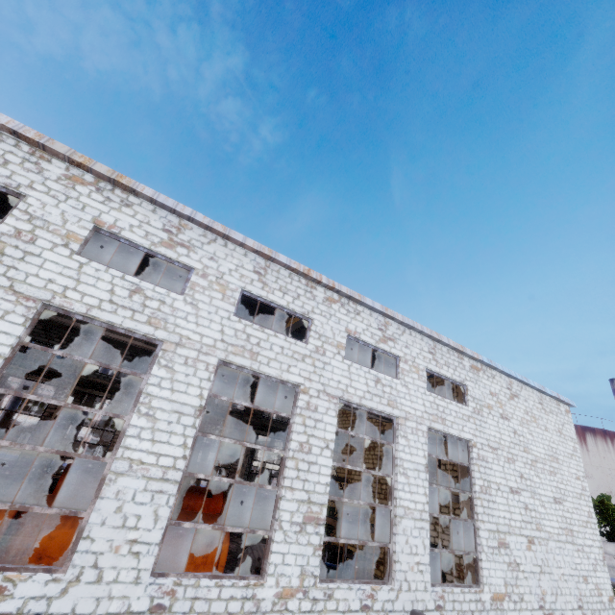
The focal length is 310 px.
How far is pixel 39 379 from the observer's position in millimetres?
20156

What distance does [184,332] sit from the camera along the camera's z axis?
8977mm

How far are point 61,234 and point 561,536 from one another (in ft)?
77.9

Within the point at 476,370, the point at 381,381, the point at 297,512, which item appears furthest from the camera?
the point at 476,370

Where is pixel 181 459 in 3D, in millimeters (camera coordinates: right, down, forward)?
(-3225, 3887, 7848)

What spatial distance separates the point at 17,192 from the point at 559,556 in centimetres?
2487

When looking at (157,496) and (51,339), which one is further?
(51,339)

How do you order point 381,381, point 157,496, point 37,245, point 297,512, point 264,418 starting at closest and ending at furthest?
point 157,496 → point 37,245 → point 297,512 → point 381,381 → point 264,418

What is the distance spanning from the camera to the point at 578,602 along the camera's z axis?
13.8 meters

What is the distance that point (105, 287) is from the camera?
829 cm

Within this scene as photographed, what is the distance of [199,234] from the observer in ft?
33.8

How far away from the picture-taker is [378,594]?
30.4ft

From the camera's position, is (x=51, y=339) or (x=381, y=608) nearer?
(x=381, y=608)

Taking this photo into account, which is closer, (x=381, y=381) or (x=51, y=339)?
(x=381, y=381)

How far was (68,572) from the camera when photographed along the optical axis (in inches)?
244

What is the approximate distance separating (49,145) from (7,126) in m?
0.94

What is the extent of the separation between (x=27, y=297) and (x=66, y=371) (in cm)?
1738

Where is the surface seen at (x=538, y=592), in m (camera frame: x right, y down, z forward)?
(9.58, 11.81, 12.75)

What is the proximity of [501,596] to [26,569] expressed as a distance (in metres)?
15.2

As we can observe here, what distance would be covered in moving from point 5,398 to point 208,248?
39.6m

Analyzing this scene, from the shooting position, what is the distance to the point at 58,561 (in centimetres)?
810

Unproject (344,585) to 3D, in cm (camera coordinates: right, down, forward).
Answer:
(107, 801, 886)

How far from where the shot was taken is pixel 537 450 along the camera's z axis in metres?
16.2
